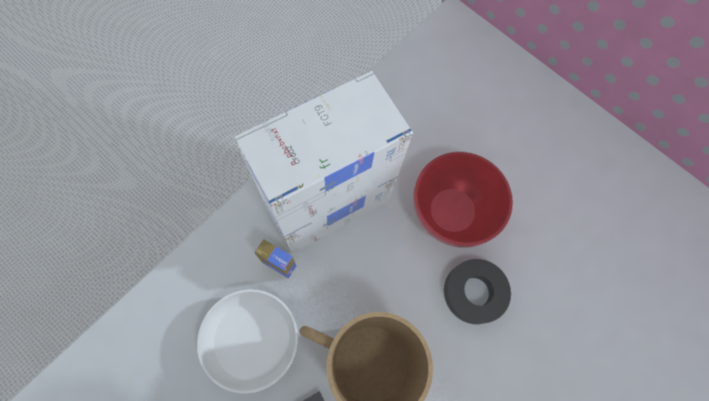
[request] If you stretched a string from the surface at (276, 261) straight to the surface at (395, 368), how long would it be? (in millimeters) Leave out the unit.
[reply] 167
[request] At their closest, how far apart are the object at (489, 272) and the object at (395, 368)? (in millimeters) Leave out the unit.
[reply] 62
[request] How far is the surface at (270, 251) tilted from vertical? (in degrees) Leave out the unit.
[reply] 90
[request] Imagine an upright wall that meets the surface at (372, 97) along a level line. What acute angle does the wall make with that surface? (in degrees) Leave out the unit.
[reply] 90
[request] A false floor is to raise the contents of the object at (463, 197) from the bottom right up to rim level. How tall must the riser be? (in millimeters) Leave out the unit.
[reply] 48
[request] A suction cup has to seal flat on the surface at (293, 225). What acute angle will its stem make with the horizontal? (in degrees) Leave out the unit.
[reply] 0
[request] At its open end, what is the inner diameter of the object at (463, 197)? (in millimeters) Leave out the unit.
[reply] 100
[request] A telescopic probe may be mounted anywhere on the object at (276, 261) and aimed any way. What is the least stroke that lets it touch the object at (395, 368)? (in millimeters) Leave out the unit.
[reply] 58
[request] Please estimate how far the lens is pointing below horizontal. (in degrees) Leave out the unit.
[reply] 72
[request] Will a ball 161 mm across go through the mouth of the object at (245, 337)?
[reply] no
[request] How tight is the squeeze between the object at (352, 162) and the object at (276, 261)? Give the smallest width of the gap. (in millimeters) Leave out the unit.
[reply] 8
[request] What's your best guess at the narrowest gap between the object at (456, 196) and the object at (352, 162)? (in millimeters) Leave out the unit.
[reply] 22
